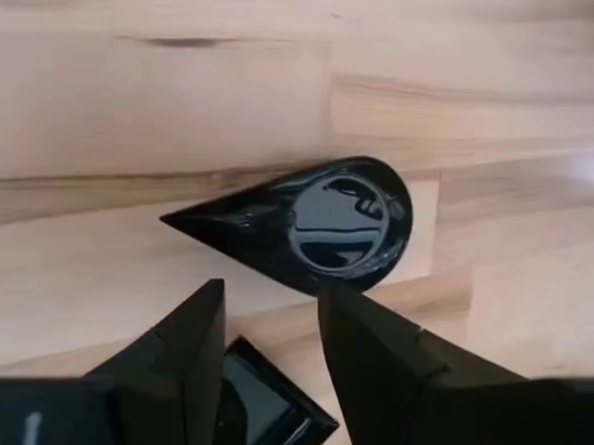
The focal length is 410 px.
To point straight at the glossy black teardrop plate at (316, 226), the robot's hand shifts in its camera picture up.
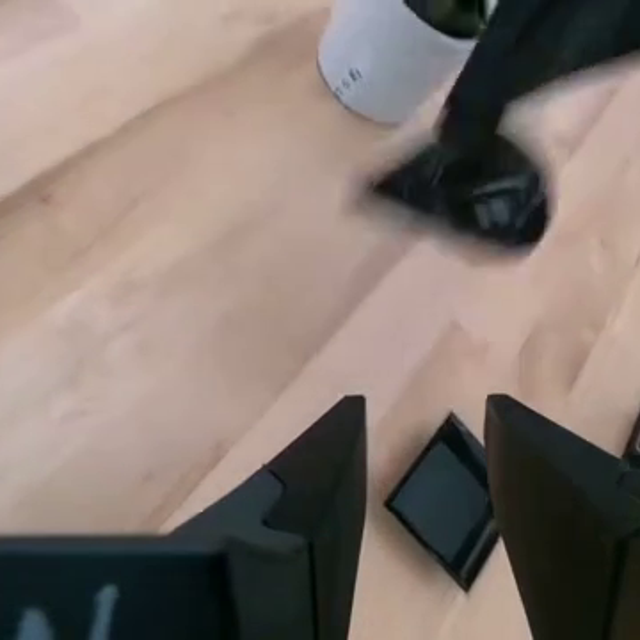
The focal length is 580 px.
To point straight at the small black square plate at (438, 504), the robot's hand shifts in its camera picture down.
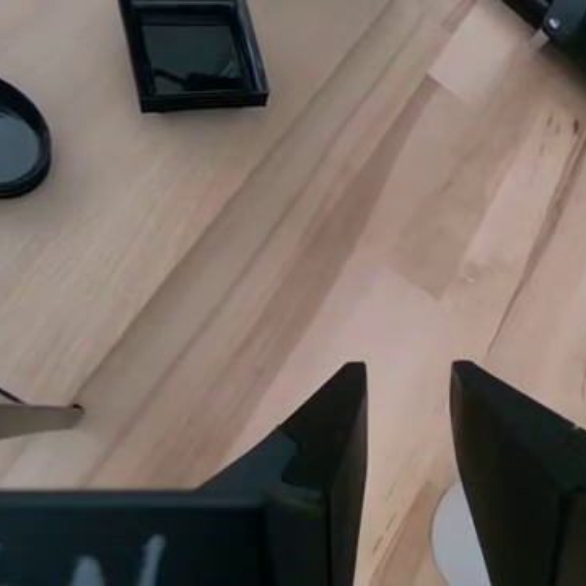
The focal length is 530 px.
To point straight at the square black mini plate at (199, 67), the robot's hand shifts in its camera picture up.
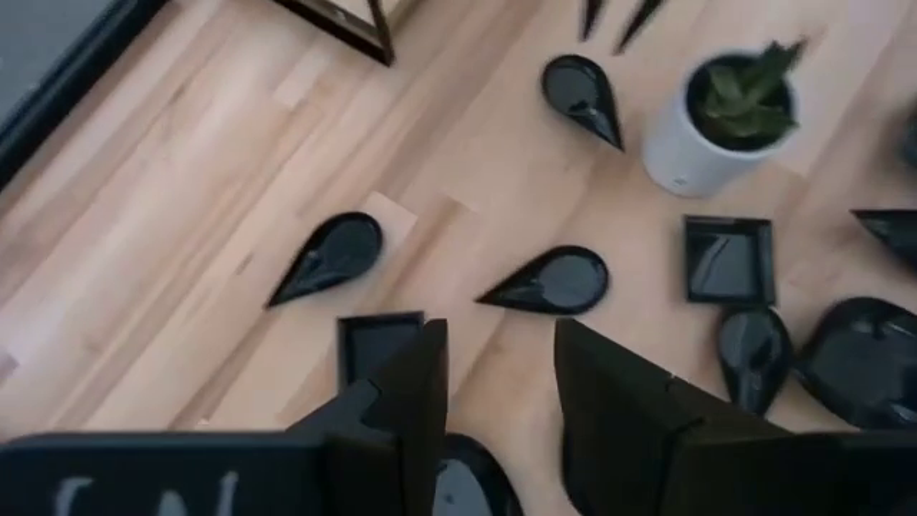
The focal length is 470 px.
To point straight at the white pot at (692, 166), the robot's hand shifts in its camera picture up.
